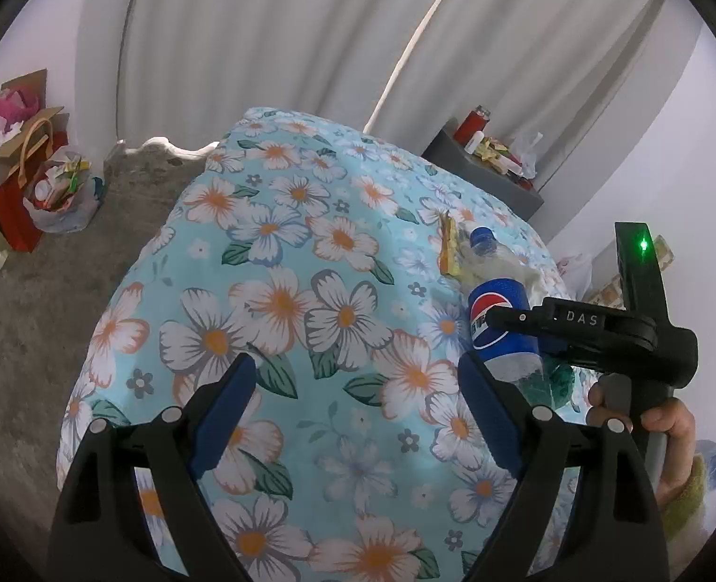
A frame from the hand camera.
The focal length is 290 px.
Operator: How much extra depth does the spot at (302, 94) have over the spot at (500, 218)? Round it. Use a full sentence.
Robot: From the viewpoint, the spot at (302, 94) is farther than the spot at (500, 218) by approximately 42 cm.
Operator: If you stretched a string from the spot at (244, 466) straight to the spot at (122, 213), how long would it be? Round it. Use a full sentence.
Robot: The estimated distance from the spot at (122, 213) to the spot at (244, 466) is 100 cm.
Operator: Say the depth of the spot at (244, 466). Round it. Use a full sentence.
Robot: The distance from the camera to the spot at (244, 466) is 13 cm.
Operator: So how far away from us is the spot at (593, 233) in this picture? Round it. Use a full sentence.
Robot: Looking through the camera, the spot at (593, 233) is about 118 cm away.
